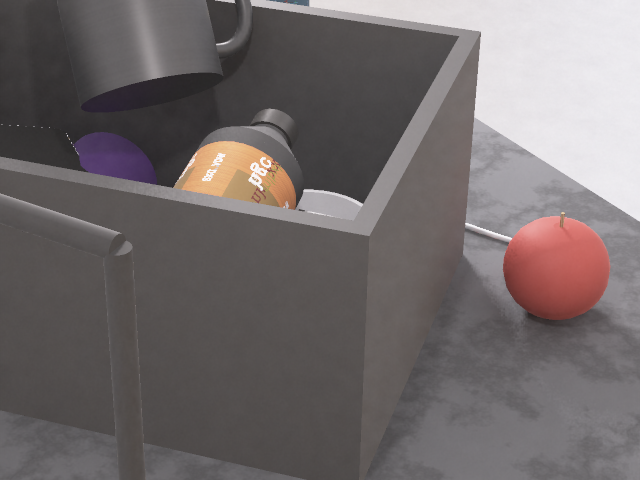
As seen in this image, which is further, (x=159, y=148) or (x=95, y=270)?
(x=159, y=148)

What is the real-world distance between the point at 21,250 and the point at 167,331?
92mm

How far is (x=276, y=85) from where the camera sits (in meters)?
1.02

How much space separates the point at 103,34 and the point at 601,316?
14.64 inches

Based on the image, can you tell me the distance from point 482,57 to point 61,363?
7.958 feet

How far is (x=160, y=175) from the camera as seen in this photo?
3.573ft

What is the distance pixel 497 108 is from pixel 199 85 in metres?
2.09

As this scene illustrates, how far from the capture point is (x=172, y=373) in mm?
846

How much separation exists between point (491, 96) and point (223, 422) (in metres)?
2.26

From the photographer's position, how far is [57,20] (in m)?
1.05

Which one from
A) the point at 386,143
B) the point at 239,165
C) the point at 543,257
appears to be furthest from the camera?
the point at 386,143

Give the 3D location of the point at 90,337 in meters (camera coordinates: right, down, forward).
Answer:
(-0.129, 0.055, 0.851)

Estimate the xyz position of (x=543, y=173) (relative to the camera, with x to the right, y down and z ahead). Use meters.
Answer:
(0.171, -0.051, 1.156)

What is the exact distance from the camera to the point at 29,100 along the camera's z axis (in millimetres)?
1091

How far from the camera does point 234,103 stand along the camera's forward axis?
103.8cm

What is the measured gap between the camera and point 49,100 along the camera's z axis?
108.5cm

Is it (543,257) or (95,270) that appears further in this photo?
(543,257)

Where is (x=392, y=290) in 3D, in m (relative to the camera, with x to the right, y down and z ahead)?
(0.040, 0.028, 0.839)

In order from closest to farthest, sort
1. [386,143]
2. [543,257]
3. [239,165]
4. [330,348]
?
[330,348] → [239,165] → [543,257] → [386,143]

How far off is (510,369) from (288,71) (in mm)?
249

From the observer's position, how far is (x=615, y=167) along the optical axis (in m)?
2.81

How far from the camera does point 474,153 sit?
1181 mm
